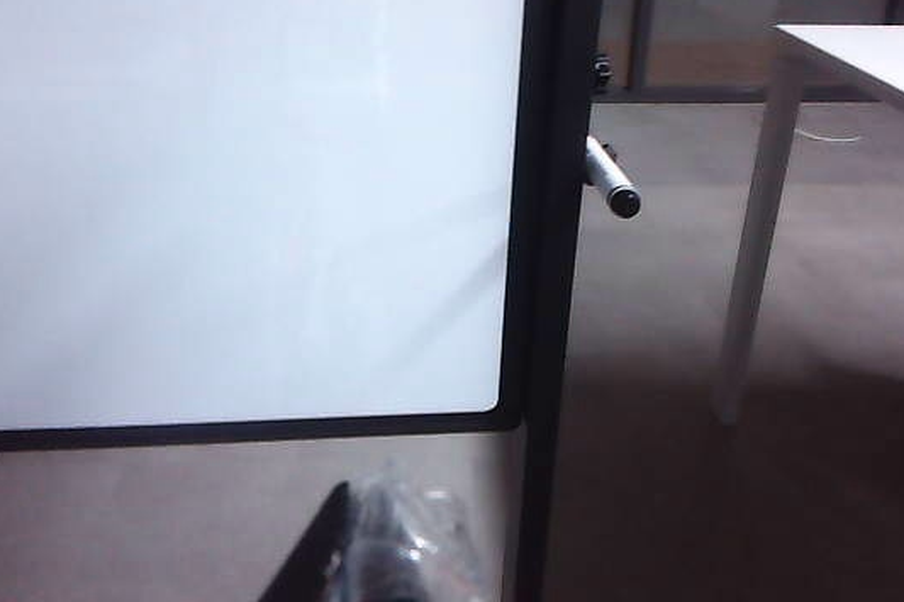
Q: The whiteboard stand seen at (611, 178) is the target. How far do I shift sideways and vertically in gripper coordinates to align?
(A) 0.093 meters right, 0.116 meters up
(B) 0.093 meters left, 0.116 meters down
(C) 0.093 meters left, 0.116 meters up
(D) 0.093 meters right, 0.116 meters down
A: (D)
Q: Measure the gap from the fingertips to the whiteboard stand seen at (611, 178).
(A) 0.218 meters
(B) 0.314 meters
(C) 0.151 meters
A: (B)
